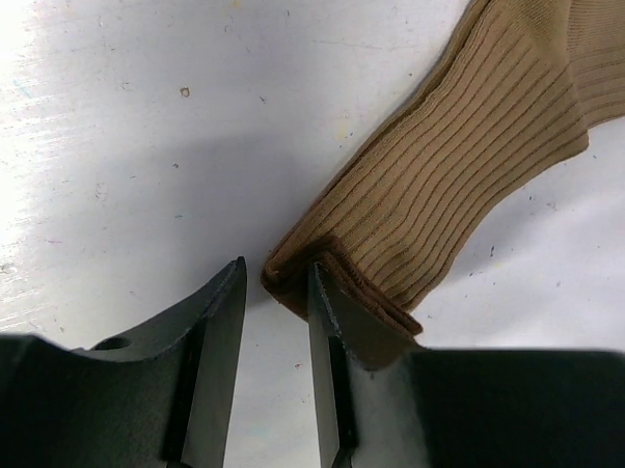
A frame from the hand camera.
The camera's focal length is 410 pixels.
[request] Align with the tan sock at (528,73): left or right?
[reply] right
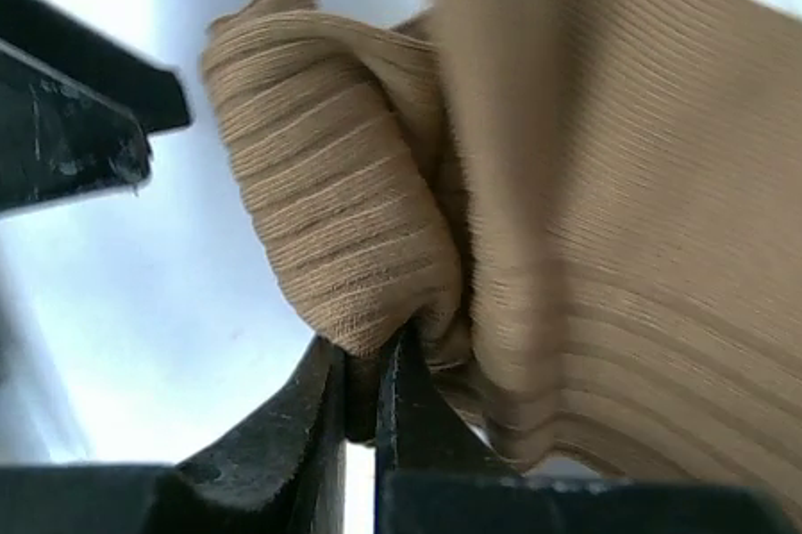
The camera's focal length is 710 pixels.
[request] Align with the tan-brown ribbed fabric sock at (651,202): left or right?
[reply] right
